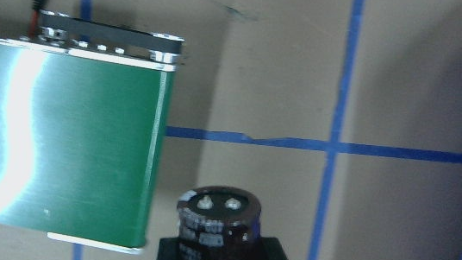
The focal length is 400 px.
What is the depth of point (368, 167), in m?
0.360
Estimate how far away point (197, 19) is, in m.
0.343
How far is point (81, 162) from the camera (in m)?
0.310
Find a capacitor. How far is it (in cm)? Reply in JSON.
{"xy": [219, 226], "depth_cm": 13.4}
